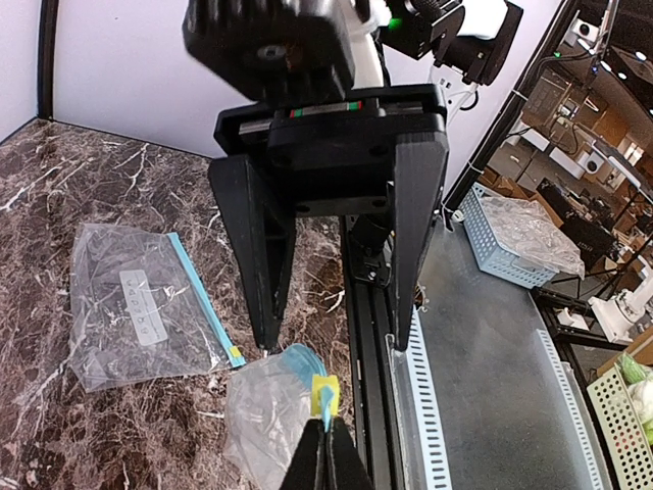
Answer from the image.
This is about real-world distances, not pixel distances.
Question: Point x=404, y=103 and point x=294, y=317: distance?
Answer: Roughly 0.365 m

Question: Looking at this photo, is point x=128, y=314 or point x=294, y=317 farther from where the picture was taken?
Answer: Point x=294, y=317

Question: What is the direct line distance between point x=212, y=37 and point x=128, y=314?
Answer: Roughly 0.380 m

